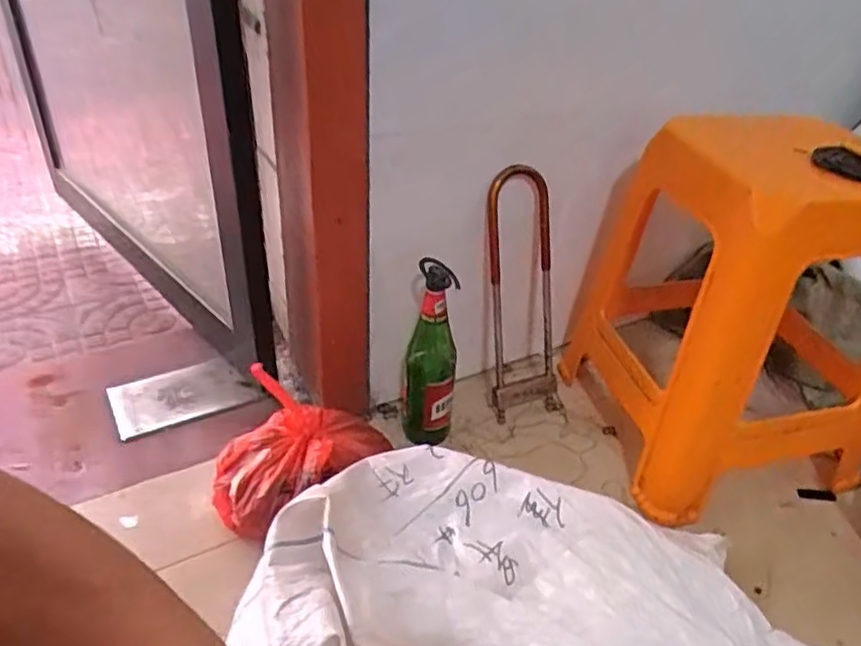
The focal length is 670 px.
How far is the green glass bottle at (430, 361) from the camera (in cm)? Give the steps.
Edge pixels: (438, 260), (418, 444)
Real size ≈ 27.0 cm
Apparent size = sqrt((438 - 418)^2 + (444 - 260)^2) = 185 px
Distance = focal length * real size / apparent size = 670 * 27.0 / 185 = 97.8 cm
